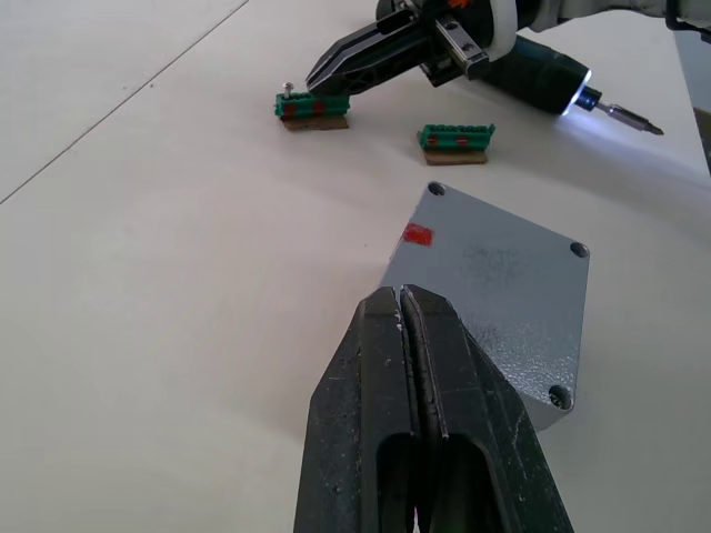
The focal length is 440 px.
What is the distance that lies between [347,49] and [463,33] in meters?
0.06

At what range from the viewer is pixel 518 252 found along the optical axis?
0.521ft

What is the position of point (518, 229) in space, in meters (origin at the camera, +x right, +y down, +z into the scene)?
(0.061, -0.013, 0.166)

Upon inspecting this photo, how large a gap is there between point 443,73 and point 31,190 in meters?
0.21

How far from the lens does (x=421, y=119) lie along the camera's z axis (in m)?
0.27

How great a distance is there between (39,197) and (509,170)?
24.3 cm

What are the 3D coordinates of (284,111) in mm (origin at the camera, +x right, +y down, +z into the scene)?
(-40, -84, 241)

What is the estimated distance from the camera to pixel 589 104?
0.957 feet

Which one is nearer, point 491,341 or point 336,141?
point 491,341

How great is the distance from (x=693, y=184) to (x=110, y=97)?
35.8 centimetres

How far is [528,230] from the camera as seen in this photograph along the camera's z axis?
6.55 inches

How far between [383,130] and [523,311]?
0.15 meters

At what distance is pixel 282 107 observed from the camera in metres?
0.24

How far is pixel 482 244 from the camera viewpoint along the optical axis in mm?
158

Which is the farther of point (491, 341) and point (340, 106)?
point (340, 106)

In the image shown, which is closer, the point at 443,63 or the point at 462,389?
the point at 462,389

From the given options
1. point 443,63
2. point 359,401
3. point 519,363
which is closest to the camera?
point 359,401

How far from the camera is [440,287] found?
14.4 centimetres

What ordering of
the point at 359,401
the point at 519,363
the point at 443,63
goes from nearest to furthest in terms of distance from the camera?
the point at 359,401 → the point at 519,363 → the point at 443,63

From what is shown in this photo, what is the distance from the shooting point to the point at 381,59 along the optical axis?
22.2 centimetres

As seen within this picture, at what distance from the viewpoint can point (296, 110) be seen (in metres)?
0.24

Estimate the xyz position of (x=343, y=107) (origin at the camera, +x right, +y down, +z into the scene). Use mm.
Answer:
(-7, -90, 250)

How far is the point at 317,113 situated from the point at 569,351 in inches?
7.16
